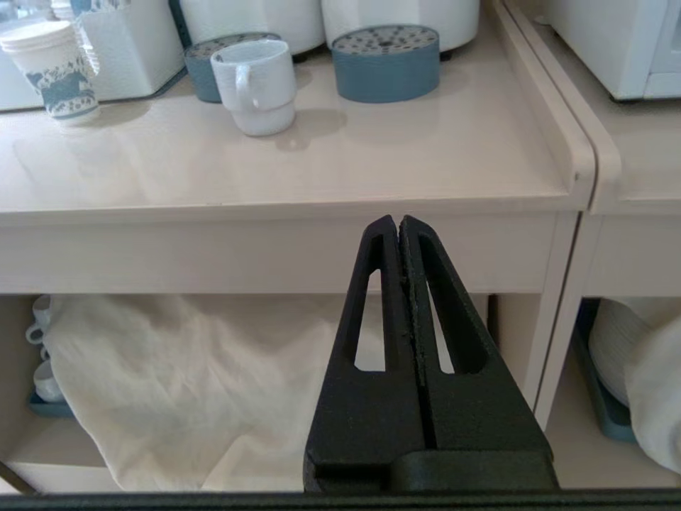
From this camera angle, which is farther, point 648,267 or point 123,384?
point 123,384

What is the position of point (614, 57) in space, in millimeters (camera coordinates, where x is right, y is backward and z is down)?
(241, -392, -174)

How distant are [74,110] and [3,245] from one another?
0.646 feet

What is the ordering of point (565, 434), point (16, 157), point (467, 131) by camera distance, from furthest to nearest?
point (565, 434) → point (16, 157) → point (467, 131)

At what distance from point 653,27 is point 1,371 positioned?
3.242 feet

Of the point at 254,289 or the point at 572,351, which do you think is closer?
the point at 254,289

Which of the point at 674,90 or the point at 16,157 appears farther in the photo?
the point at 16,157

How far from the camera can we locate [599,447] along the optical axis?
2.144 ft

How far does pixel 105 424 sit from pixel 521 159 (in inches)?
28.42

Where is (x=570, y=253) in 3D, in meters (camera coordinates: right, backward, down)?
(0.185, -0.360, -0.002)

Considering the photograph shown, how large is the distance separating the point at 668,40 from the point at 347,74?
29.1 centimetres

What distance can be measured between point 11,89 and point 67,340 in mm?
375

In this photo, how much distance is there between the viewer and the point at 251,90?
0.412m

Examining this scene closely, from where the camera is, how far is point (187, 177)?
0.408 m

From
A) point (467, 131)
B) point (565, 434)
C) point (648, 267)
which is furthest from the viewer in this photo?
point (565, 434)

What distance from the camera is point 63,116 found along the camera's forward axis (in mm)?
545

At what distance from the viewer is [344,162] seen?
394 mm

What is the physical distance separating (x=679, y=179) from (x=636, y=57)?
0.122 meters

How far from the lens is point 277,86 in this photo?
1.396ft

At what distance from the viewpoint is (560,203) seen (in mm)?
320

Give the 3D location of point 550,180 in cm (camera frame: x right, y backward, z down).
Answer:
(15.4, -33.0, -5.5)

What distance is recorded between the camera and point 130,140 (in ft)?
1.609

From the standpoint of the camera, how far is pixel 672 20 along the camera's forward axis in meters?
0.351
